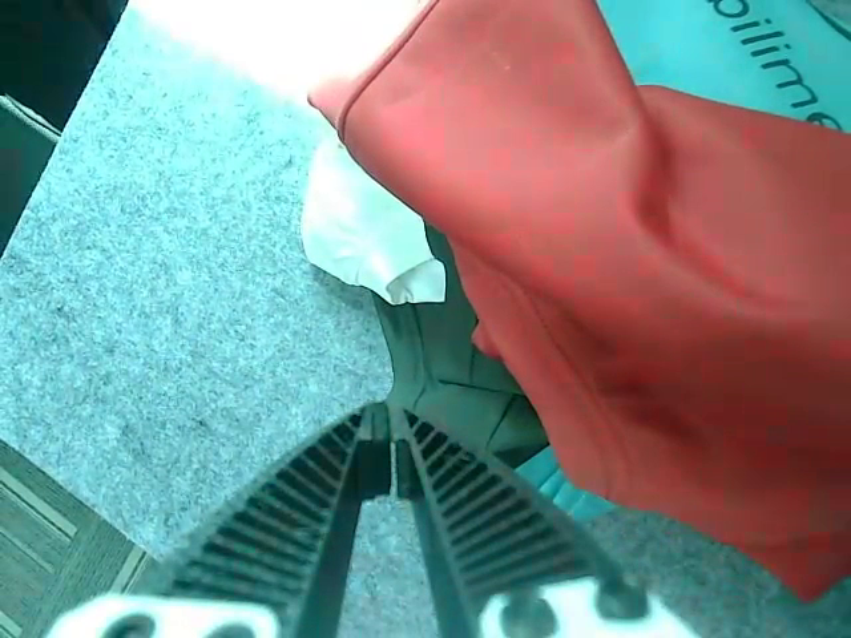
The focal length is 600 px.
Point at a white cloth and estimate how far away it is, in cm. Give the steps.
Pixel: (361, 233)
Edge pixels: (307, 185), (431, 302)
Span in pixels = √((431 - 307)² + (302 - 185)²) = 170 px
True span ≈ 7.3 cm
Distance = focal length · true span / span in pixels = 600 · 7.3 / 170 = 25.8 cm
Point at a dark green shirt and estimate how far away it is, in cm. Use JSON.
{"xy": [446, 360], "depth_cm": 25.4}
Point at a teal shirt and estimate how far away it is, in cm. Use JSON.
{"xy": [745, 55], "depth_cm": 19.7}
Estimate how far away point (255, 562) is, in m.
0.085
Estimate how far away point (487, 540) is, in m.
0.090
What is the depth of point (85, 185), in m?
0.313
